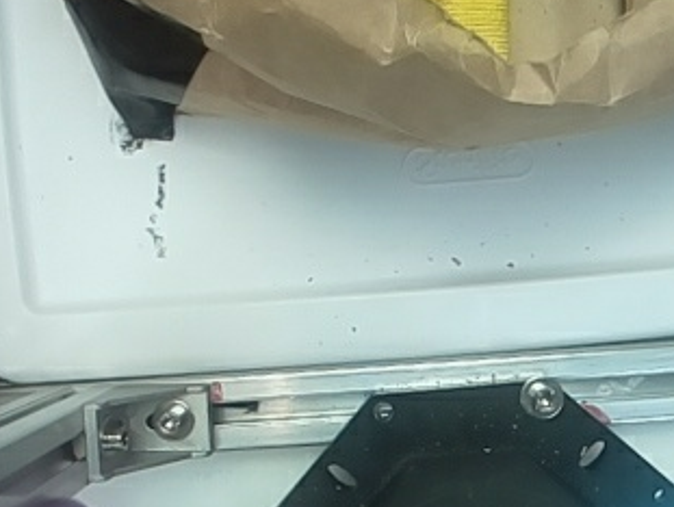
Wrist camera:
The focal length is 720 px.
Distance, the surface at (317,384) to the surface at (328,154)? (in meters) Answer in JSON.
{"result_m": 0.091}

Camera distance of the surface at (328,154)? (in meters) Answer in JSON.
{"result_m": 0.287}

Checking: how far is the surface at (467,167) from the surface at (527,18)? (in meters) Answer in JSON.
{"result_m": 0.059}

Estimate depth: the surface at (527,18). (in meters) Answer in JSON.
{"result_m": 0.265}

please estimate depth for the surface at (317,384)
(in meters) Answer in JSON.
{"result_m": 0.282}

